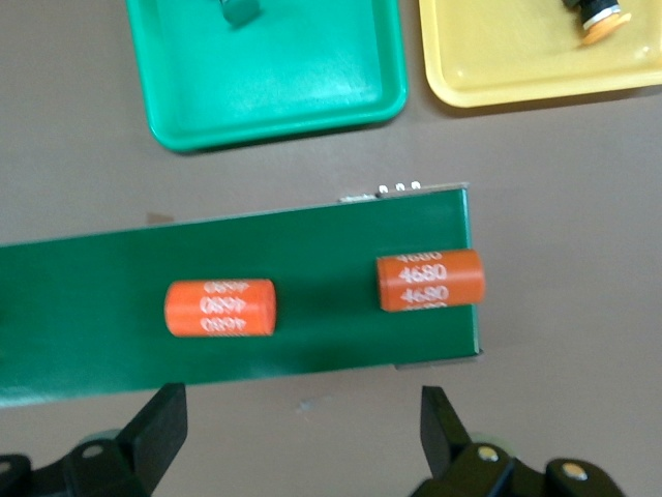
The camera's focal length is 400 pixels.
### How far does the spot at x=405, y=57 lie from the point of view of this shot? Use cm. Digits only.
39.5

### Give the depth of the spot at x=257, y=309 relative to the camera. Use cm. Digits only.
32.3

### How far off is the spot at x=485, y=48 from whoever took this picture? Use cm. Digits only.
39.4

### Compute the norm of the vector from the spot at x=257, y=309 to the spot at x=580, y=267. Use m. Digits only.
0.337

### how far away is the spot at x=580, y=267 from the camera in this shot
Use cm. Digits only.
41.8

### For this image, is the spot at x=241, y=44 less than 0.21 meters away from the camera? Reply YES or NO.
NO.

